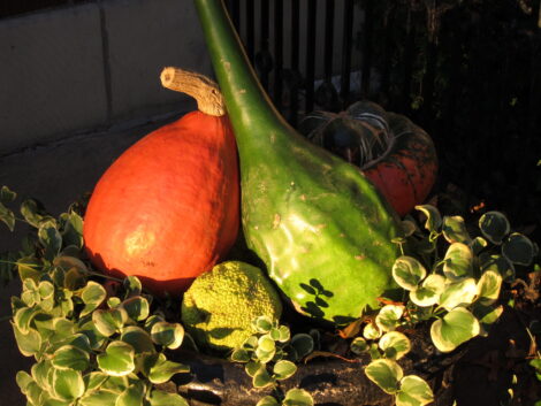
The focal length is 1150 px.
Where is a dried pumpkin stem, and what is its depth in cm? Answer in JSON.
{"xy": [195, 89], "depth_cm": 156.4}
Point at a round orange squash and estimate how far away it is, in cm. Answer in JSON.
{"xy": [168, 197], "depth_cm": 151.2}
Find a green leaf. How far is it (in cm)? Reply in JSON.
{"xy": [454, 329], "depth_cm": 141.4}
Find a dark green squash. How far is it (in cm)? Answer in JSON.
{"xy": [379, 150], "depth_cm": 180.2}
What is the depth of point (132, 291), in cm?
146.8
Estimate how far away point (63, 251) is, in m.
1.58
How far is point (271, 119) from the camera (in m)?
1.54
